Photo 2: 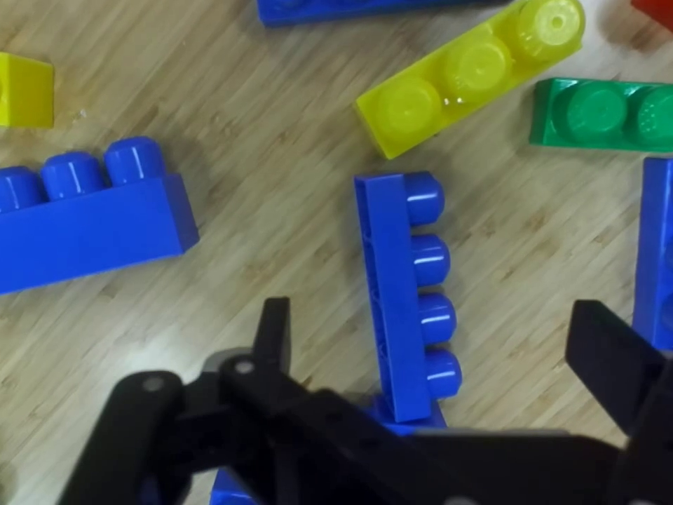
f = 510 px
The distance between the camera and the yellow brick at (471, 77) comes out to 19.4 cm.
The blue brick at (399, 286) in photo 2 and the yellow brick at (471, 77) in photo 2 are 9.6 cm apart.
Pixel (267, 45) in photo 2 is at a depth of 24.9 cm.
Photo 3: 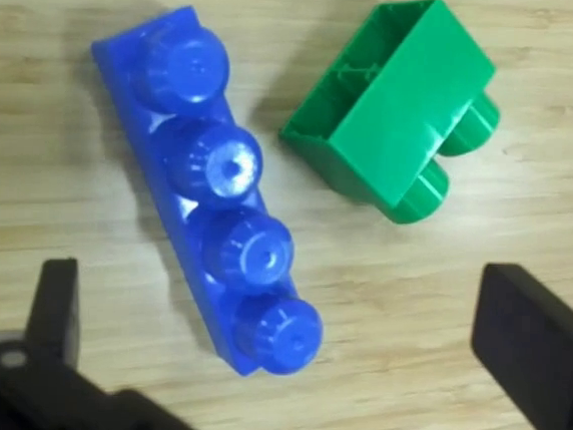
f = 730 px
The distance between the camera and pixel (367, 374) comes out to 32.2 cm.
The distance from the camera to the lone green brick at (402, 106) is 26.5 cm.
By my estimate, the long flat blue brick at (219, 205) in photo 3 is 22.9 cm from the camera.
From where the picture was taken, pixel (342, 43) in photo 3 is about 28.0 cm away.
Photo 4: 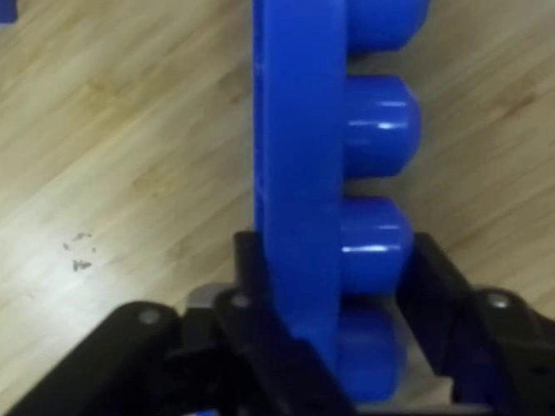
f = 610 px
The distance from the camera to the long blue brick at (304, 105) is 13.8 cm.
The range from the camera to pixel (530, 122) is 16.3 cm.
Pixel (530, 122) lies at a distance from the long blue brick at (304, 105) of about 6.3 cm.
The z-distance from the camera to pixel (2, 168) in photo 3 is 22.3 cm.
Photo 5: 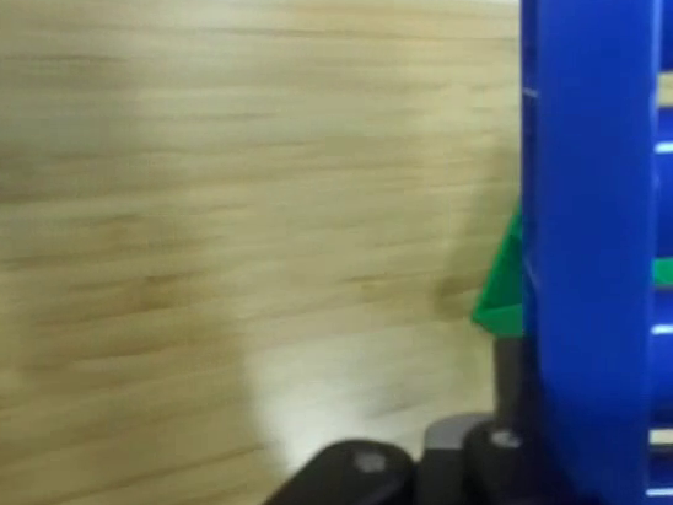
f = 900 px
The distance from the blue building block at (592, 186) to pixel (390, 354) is 12.7 cm.
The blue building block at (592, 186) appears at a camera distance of 13.3 cm.
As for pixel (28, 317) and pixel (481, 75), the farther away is pixel (481, 75).
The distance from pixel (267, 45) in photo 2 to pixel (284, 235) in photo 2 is 9.3 cm.
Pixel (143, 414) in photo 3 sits 9.3 cm from the camera.
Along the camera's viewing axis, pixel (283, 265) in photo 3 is 24.0 cm out.
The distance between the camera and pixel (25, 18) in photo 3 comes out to 21.7 cm.
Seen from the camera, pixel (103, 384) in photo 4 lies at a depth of 9.7 cm.
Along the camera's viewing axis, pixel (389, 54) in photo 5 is 26.8 cm out.
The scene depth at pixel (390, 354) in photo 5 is 25.2 cm.
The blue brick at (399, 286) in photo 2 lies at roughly 23.9 cm from the camera.
